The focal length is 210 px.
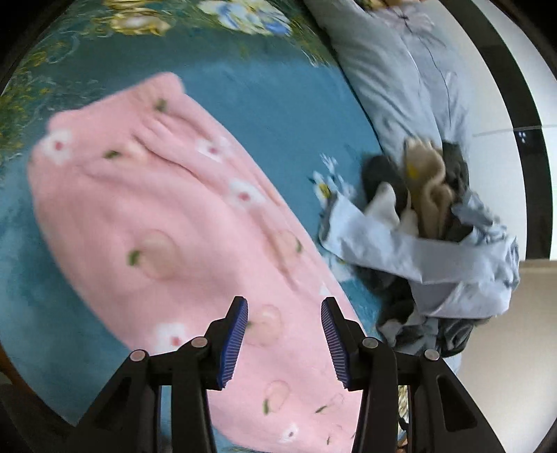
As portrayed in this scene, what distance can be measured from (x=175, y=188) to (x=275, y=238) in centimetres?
11.1

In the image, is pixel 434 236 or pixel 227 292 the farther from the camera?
pixel 434 236

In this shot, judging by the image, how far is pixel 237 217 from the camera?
197mm

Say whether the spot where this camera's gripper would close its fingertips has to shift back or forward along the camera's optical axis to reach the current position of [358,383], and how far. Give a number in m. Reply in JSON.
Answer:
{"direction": "back", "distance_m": 0.068}

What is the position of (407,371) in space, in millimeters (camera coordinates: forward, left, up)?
(60, -49, -50)

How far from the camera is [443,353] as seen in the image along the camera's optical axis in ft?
1.09

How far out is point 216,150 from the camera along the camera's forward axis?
0.19 metres

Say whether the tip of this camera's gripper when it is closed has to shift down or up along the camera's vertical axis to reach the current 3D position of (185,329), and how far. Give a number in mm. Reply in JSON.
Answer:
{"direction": "down", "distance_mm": 39}

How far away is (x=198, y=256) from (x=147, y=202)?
0.212 ft

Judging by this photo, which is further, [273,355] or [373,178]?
[373,178]

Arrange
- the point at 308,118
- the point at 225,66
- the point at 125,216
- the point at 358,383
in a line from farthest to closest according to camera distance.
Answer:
the point at 308,118, the point at 225,66, the point at 125,216, the point at 358,383

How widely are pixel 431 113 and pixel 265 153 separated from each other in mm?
471

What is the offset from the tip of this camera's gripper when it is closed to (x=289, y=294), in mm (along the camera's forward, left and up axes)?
(89, -9, -21)

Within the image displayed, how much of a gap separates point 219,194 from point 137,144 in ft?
0.31

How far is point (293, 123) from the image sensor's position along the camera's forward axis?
24.8 cm

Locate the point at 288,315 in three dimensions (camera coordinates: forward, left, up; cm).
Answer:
(21.6, -0.8, -7.8)

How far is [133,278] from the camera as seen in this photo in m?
0.14

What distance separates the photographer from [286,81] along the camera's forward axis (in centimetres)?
24.4

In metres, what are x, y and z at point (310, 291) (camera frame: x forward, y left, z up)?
(0.236, -0.033, -0.057)

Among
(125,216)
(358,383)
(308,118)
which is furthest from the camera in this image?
(308,118)

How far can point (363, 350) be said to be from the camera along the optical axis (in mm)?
71

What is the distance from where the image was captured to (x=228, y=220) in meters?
0.19

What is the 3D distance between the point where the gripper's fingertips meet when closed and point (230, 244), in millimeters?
81

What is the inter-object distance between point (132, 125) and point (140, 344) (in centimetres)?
19.2

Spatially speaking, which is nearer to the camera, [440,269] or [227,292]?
[227,292]

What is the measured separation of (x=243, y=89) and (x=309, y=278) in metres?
0.24

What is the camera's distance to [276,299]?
211 mm
